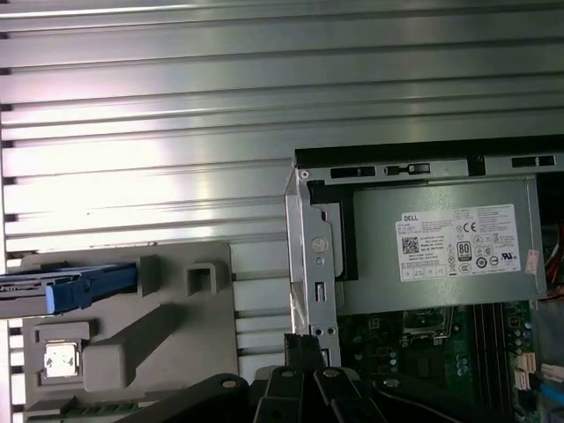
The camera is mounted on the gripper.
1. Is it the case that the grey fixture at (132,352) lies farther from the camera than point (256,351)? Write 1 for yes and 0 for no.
0
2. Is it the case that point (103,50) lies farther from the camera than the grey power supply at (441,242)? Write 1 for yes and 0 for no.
1
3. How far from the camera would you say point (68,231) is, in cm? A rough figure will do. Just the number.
37
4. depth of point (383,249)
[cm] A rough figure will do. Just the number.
22
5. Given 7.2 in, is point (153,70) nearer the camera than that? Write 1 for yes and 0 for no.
0
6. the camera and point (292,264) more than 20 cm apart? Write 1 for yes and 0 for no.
1
